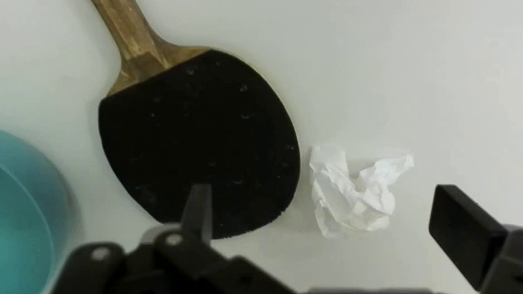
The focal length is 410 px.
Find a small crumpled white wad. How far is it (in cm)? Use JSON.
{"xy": [352, 194], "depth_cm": 27.7}
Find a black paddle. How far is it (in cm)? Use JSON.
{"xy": [201, 142], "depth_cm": 30.9}
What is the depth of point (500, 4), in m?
0.256
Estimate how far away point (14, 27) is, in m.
0.303
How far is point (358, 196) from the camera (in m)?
0.274
